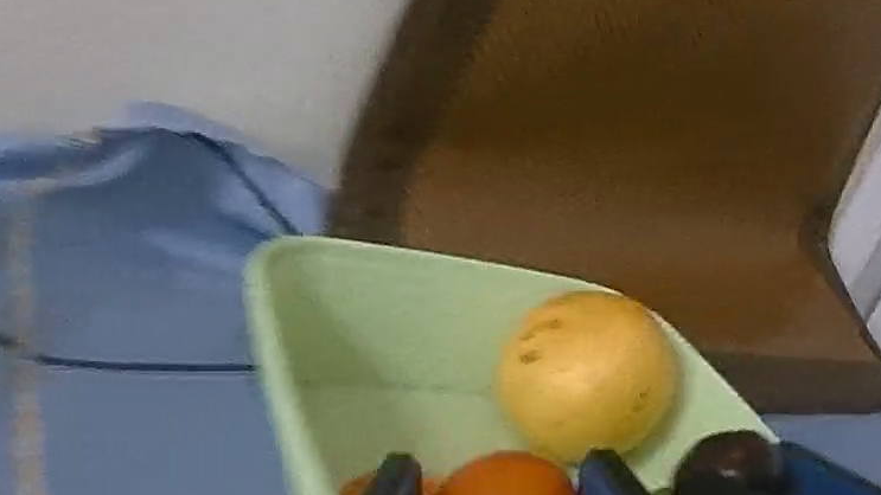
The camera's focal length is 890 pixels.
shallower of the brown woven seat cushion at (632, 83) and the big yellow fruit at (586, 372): big yellow fruit
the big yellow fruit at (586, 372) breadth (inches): 2.5
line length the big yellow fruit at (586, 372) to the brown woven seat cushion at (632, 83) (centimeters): 20.2
